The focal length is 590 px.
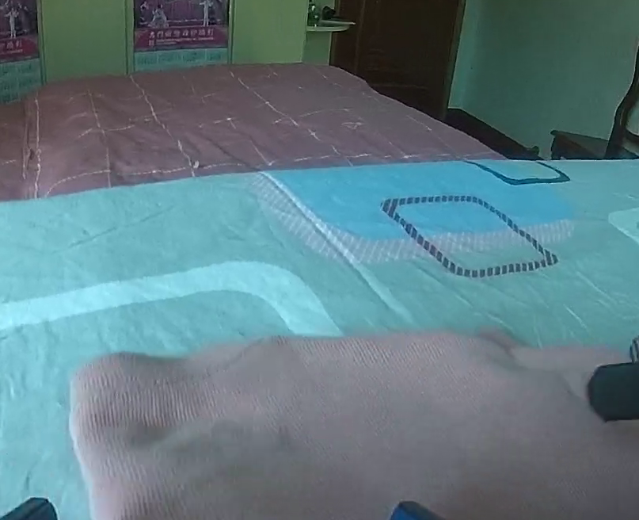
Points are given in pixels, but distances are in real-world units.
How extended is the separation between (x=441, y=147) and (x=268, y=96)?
0.512 meters

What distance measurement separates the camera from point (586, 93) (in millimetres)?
2692

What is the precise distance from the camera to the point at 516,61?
121.73 inches

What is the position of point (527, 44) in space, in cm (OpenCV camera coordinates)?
(117.1, -121.7, 298.9)

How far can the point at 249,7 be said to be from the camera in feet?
7.573

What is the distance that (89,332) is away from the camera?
0.906 ft

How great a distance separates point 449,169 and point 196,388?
0.381 meters

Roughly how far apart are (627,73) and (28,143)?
2522 mm

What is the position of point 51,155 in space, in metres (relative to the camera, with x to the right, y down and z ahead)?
(-0.528, -0.227, 1.093)

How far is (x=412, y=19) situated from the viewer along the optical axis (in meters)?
3.174

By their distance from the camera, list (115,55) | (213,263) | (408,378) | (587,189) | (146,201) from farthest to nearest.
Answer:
(115,55) > (587,189) > (146,201) > (213,263) > (408,378)

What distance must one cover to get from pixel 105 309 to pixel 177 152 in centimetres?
85.4

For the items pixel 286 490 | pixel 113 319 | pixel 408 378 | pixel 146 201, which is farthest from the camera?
pixel 146 201

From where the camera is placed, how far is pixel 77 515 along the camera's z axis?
0.186m

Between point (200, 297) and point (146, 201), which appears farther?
point (146, 201)

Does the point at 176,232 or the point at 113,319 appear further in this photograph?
the point at 176,232

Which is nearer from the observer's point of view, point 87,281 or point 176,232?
point 87,281

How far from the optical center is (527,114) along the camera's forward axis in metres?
3.096

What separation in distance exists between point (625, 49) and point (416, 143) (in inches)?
73.15

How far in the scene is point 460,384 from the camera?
0.812 feet

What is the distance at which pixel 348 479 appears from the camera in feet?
0.637

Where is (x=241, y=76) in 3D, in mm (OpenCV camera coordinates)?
(-220, -563, 1730)

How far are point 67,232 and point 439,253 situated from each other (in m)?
0.246
